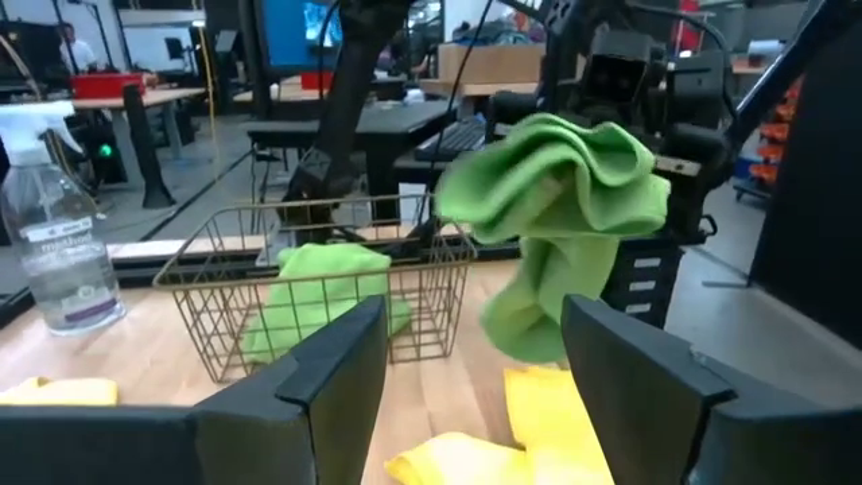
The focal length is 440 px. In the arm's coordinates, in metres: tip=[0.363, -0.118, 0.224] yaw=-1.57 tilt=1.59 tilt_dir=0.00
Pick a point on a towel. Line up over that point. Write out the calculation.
Towel: at (558, 187)
Spot straight below the gripper: below the image
Error right in the image ≈ 0.054 m
Error up in the image ≈ 0.129 m
Image right, in the arm's axes = (cos(yaw), sin(yaw)) = (cos(-1.57), sin(-1.57)) = (0.001, -1.000)
Image up, in the arm's axes = (-sin(yaw), cos(yaw)) = (1.000, 0.001)
Move = error right × image right + error up × image up = 0.054 × (0.001, -1.000) + 0.129 × (1.000, 0.001) = (0.129, -0.054) m
Target = tip + move = (0.363, -0.118) + (0.129, -0.054) = (0.492, -0.172) m
Distance to move = √(0.129² + (-0.054)²) = 0.140 m
Lined up before moving (within 0.02 m)? 0.140 ≥ 0.02, so no
